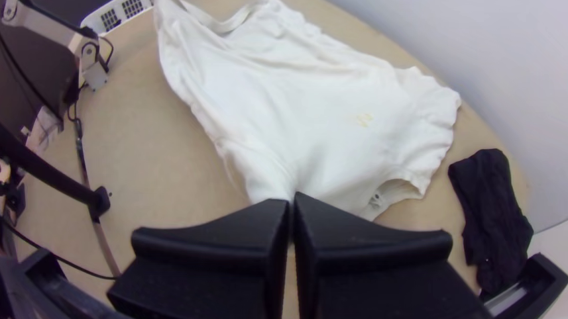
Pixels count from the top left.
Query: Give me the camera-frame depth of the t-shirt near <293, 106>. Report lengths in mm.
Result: Close to 338 millimeters.
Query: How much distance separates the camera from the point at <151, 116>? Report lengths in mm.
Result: Depth: 369 millimeters.
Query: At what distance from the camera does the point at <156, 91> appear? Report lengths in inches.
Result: Depth: 15.6 inches.
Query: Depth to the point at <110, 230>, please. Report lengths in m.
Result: 0.277 meters from the camera.
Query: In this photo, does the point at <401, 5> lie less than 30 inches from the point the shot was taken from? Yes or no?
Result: Yes.
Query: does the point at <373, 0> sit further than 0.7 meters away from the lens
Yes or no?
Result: No.
